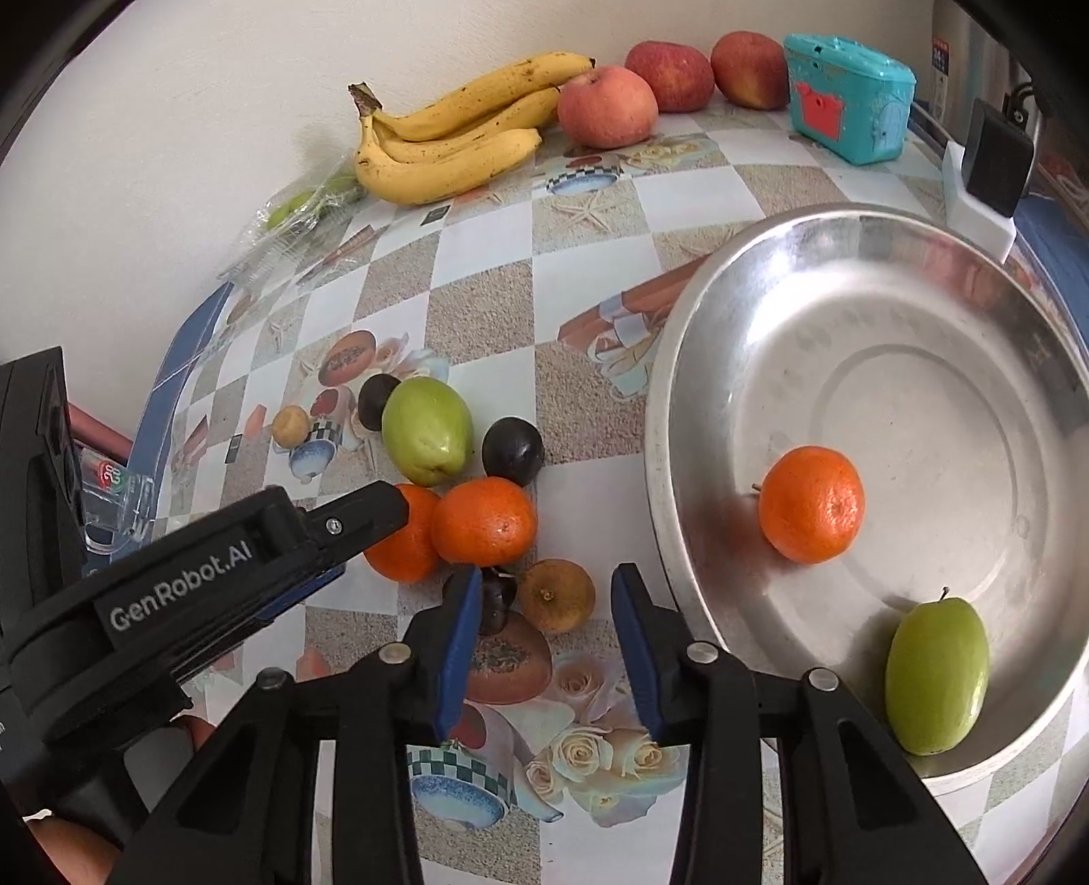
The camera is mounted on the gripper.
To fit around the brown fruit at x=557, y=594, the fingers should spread 1.0 inches.
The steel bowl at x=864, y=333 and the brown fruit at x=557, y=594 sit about 6.8 inches from each other.
